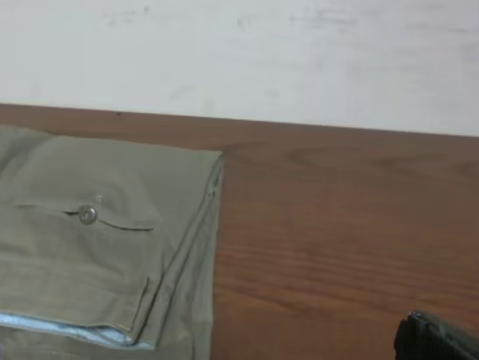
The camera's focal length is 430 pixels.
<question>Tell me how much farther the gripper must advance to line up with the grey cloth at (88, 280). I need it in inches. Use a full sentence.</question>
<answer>Ignoring sideways offset, the grey cloth at (88, 280) is ahead of the fingertips along the approach axis by 6.8 in.</answer>
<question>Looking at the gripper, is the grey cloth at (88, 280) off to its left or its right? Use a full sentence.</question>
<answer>With respect to the fingers, the grey cloth at (88, 280) is located on the left.</answer>
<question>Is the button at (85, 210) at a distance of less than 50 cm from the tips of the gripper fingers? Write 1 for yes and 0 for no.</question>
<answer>1</answer>
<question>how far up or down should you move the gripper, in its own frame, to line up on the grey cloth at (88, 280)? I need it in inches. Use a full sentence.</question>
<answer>In the end effector's frame, the vertical correction needed to align with the grey cloth at (88, 280) is 4.8 in down.</answer>
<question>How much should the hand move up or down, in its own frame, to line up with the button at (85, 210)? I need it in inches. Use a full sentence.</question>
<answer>In gripper coordinates, the vertical correction needed to align with the button at (85, 210) is 4.4 in down.</answer>
